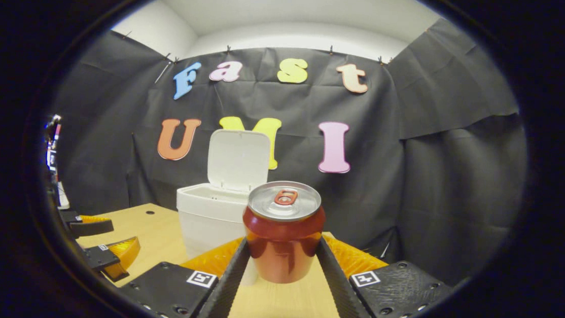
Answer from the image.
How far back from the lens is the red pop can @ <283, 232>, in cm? 9.5 cm
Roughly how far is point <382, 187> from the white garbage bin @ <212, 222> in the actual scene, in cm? 84.2 cm
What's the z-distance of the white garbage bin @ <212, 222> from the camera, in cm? 29.1 cm
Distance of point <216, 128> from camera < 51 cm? no
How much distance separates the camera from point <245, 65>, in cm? 94.3 cm
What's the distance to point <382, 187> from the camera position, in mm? 756 mm
